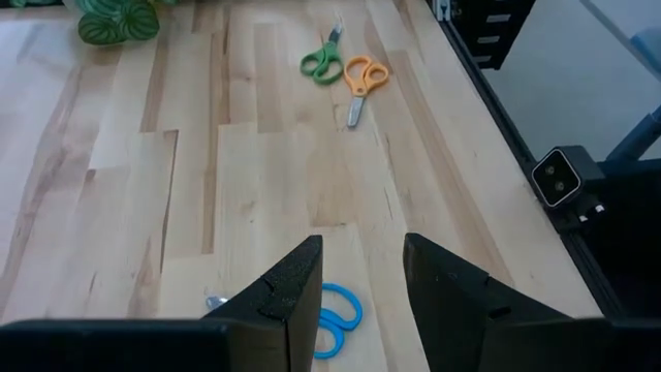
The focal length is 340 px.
**Question:** If detections are sorted by top-left-origin y in descending order, which comes first, the green scissors @ [326, 56] or the blue scissors @ [332, 321]?
**Answer:** The blue scissors.

**Question:** Suppose one were moved onto the camera's line of sight to the other, both keeping their distances. Which of the blue scissors @ [332, 321] or the green scissors @ [326, 56] would do the blocking?
**Answer:** The blue scissors.

**Question:** Suppose you list the objects from nearest to farthest relative to the camera. Is the blue scissors @ [332, 321] listed earlier than the green scissors @ [326, 56]?
**Answer:** Yes.

